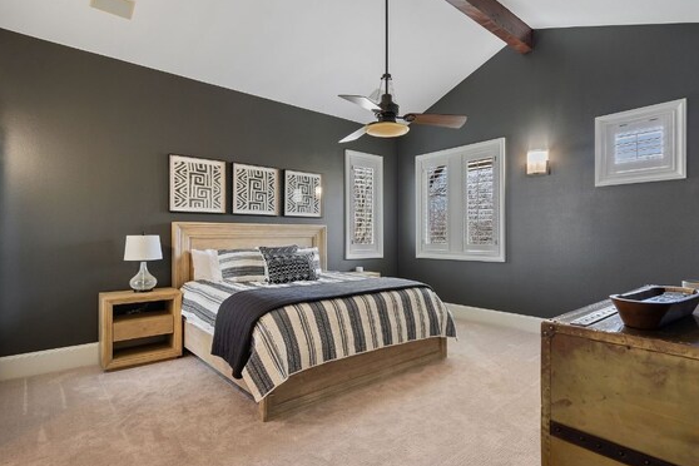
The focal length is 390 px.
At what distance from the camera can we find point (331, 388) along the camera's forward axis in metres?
2.84

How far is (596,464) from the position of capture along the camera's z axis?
1.08m

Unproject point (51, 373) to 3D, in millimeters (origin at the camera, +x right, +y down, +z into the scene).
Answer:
(-2524, 1200, 3385)

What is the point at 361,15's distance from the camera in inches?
155

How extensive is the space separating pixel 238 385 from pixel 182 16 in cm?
317

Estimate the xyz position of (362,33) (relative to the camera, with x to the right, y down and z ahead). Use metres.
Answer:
(0.14, -2.09, 4.17)

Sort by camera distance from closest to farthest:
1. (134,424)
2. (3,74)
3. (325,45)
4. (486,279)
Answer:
(134,424)
(3,74)
(325,45)
(486,279)

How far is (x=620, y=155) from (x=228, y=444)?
4253mm

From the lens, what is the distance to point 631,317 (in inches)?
42.8

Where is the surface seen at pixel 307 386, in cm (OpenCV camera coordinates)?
(-29, 107, 272)

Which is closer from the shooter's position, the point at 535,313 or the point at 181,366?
the point at 181,366

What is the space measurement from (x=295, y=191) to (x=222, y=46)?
5.92ft

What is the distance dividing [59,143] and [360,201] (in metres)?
3.55

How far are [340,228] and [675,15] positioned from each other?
4.12 metres

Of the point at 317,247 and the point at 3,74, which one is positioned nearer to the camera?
the point at 3,74

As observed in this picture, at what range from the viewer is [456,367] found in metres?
3.41

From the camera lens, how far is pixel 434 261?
18.7ft

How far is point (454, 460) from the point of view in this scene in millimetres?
2031

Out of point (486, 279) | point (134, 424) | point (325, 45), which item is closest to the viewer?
point (134, 424)

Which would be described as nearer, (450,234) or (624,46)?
(624,46)

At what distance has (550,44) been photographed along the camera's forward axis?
4.38 m

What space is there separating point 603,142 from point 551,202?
78cm

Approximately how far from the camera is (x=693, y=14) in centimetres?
326
